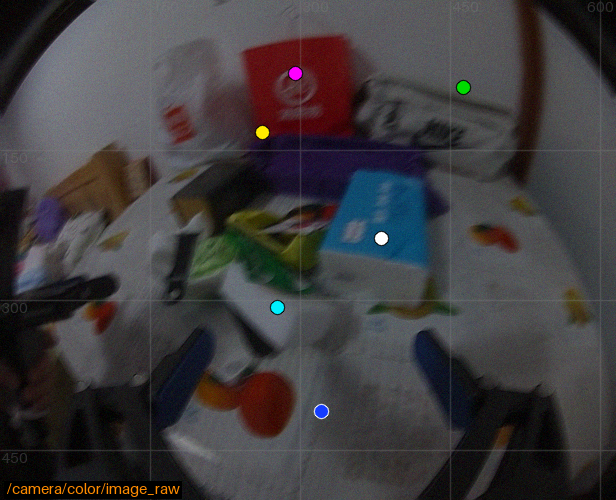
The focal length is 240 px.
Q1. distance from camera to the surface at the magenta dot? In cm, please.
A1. 39.0 centimeters.

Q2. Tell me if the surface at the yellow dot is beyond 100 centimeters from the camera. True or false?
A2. False.

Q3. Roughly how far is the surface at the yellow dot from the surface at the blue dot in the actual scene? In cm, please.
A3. 57.8 centimeters.

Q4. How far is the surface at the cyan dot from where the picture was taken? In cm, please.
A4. 15.4 centimeters.

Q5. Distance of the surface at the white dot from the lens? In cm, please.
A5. 18.3 centimeters.

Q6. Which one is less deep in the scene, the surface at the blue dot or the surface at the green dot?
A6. The surface at the blue dot.

